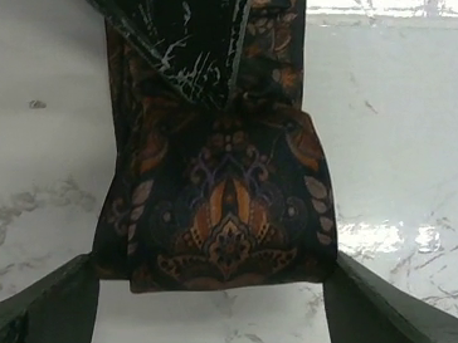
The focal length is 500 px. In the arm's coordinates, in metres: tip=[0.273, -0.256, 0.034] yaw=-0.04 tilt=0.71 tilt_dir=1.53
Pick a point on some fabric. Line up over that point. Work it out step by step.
Fabric: at (220, 200)
Spot straight below the gripper: (209, 264)
Gap right in the image ≈ 0.003 m
Gap up in the image ≈ 0.024 m
Image right, in the arm's axes = (cos(yaw), sin(yaw)) = (cos(-0.04), sin(-0.04)) = (0.999, -0.040)
Image up, in the arm's axes = (-sin(yaw), cos(yaw)) = (0.040, 0.999)
Move = gap right × image right + gap up × image up = 0.003 × (0.999, -0.040) + 0.024 × (0.040, 0.999) = (0.004, 0.024) m
Target = tip + move = (0.273, -0.256) + (0.004, 0.024) = (0.277, -0.232) m
Length of the move = √(0.004² + 0.024²) = 0.024 m
Lined up already (within 0.02 m)? 0.024 ≥ 0.02, so no
